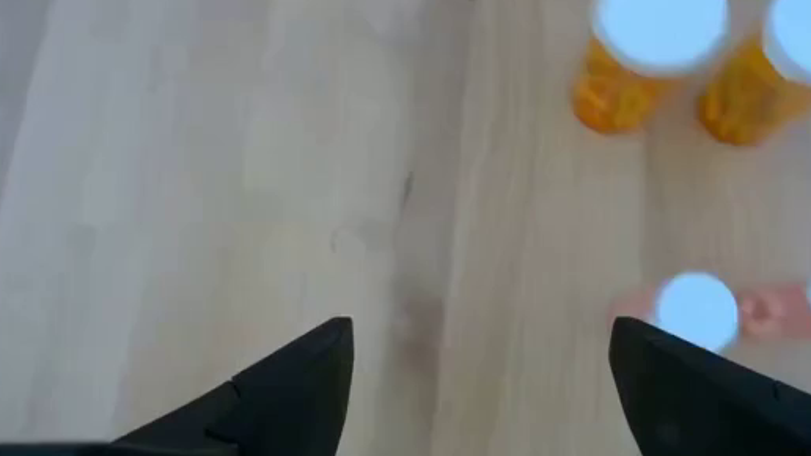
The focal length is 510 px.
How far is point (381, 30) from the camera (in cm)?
30.7
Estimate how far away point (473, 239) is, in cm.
23.6
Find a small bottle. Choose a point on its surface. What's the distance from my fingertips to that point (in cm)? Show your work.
Where the fingertips would meet: pixel (480, 347), depth: about 11.0 cm
Small bottle: pixel (657, 10), depth: about 18.0 cm
Ahead = object depth - fingertip depth = 18.0 - 11.0 = 7.0 cm
Right of the fingertips: about 7.0 cm
Down from the fingertips: about -10.8 cm
Total distance = sqrt(ahead^2 + right^2 + down^2) = sqrt(7.0^2 + 7.0^2 + (-10.8)^2) = 14.7 cm
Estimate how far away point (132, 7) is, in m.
0.32
